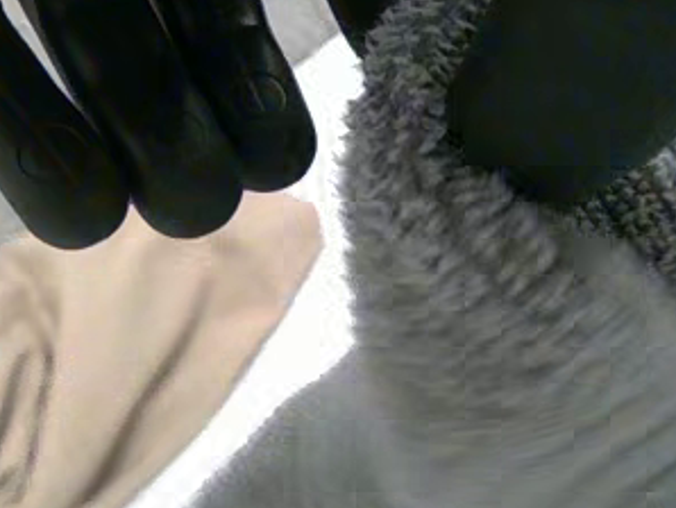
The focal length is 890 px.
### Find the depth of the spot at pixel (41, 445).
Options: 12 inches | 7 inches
12 inches

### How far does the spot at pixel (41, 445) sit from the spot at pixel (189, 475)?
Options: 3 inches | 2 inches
2 inches

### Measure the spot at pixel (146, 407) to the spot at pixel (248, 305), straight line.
2 inches.

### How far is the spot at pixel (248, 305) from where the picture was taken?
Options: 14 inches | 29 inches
14 inches

